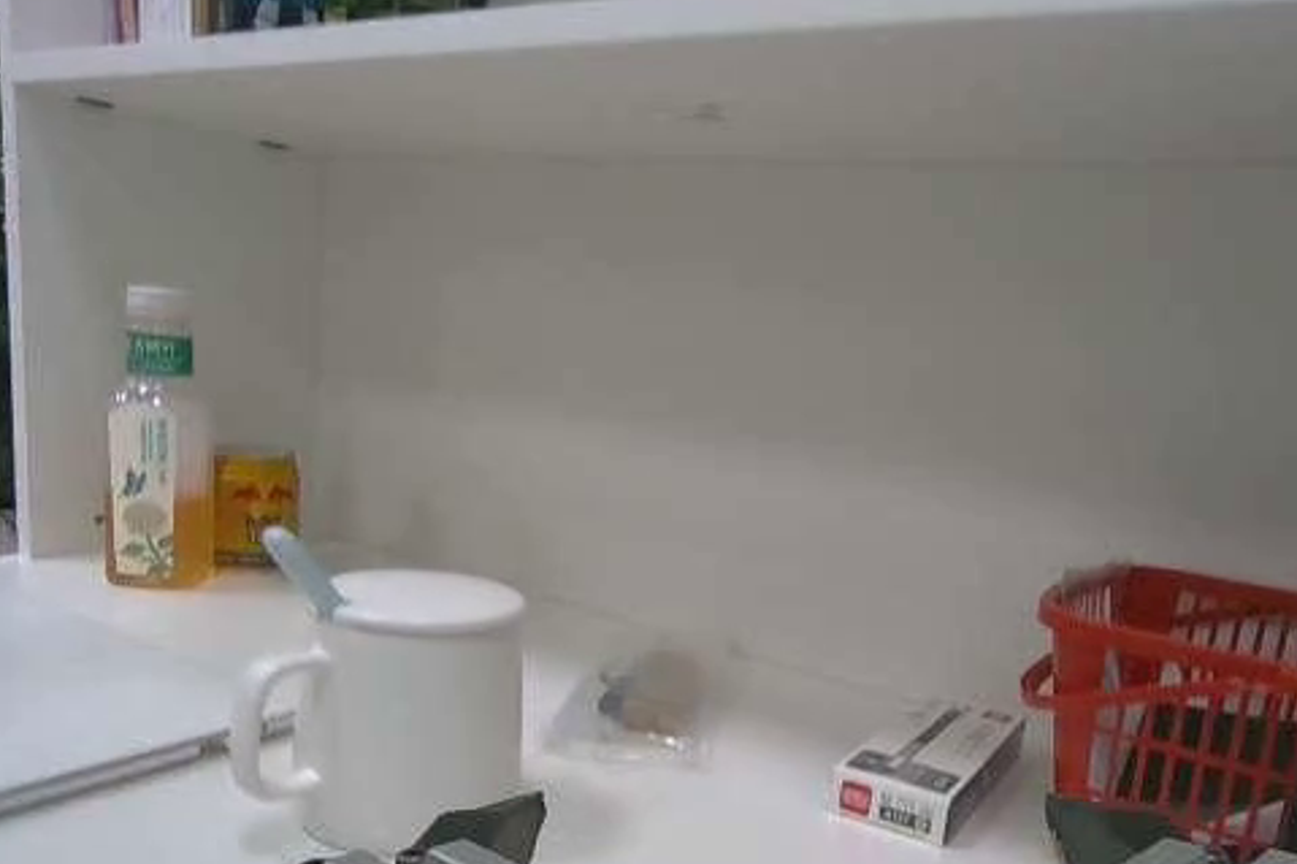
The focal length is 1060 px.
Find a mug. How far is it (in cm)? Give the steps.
Position in the image: (412, 697)
Edges: (234, 706), (518, 715)
Apparent span = √((518 - 234)² + (715 - 706)²) = 284 px
True span ≈ 10.7 cm
Depth = focal length × true span / apparent span = 1060 × 10.7 / 284 = 39.9 cm
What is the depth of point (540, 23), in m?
0.463
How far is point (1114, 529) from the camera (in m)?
0.592
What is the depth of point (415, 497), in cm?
89.6
